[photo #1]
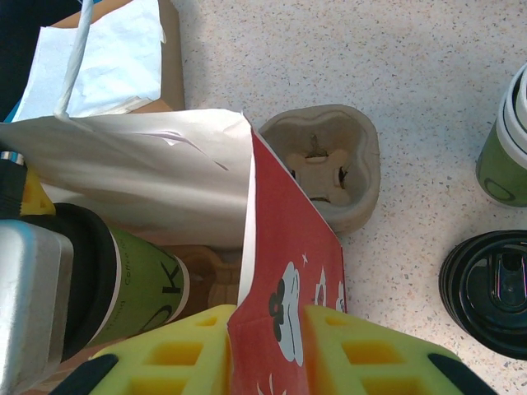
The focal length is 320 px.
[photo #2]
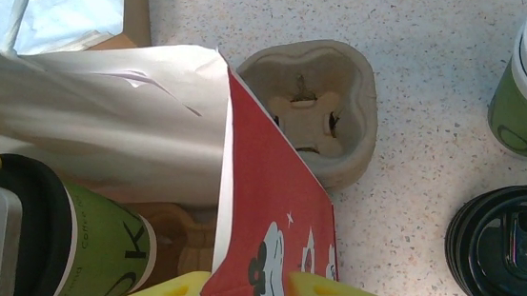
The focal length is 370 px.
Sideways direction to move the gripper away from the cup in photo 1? left
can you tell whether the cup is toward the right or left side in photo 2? right
